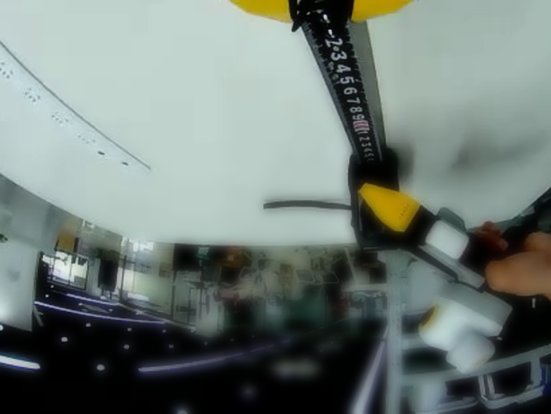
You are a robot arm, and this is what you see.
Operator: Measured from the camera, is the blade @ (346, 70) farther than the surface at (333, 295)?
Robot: no
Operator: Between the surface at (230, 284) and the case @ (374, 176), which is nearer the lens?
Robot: case @ (374, 176)
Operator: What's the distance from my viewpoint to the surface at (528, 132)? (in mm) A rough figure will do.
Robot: 188
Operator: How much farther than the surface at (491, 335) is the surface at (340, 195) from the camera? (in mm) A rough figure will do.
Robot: 180
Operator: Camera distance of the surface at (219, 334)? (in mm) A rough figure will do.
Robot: 6053
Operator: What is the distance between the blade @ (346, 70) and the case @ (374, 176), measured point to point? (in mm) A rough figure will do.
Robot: 122
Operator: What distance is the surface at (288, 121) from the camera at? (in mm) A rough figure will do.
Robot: 219
